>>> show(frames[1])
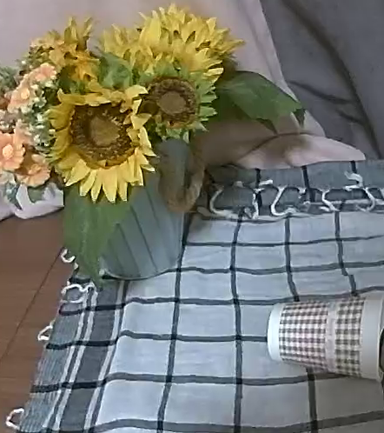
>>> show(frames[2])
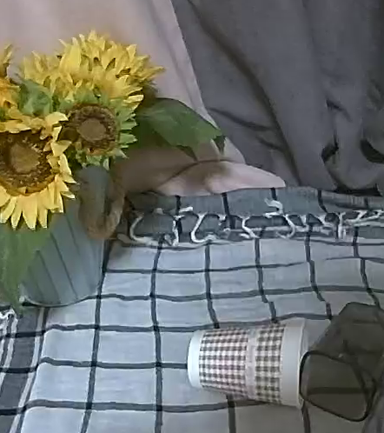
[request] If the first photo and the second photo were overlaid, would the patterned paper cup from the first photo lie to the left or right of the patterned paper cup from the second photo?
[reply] right
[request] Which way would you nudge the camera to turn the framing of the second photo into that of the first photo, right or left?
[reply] left
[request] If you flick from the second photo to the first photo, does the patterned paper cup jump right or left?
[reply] right
